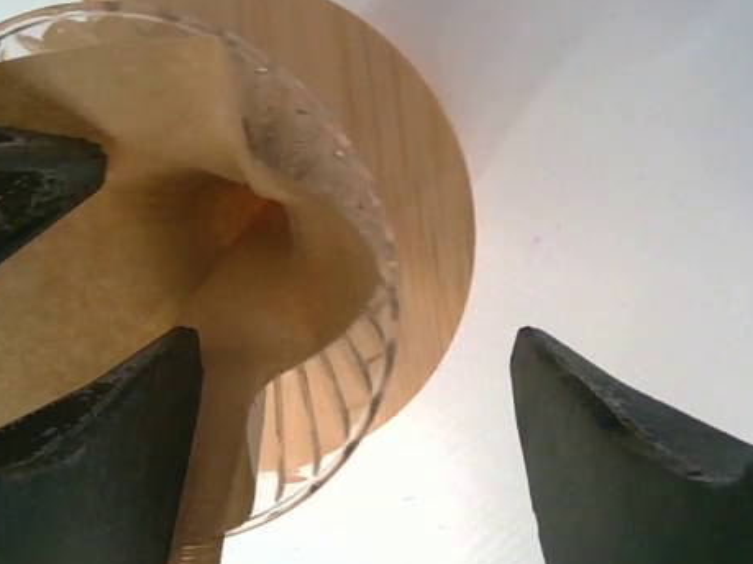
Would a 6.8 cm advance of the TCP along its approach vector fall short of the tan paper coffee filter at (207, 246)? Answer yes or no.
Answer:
no
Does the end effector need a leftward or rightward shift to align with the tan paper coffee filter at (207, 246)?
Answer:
left
